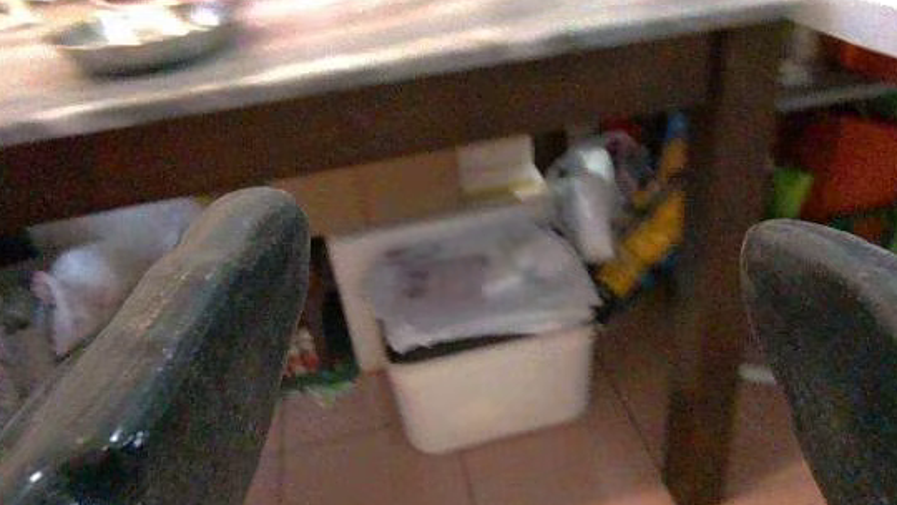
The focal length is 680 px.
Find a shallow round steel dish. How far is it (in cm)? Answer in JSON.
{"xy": [191, 34], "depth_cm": 51.3}
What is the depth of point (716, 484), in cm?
91.2
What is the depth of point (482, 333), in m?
0.932
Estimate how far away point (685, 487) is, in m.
0.904
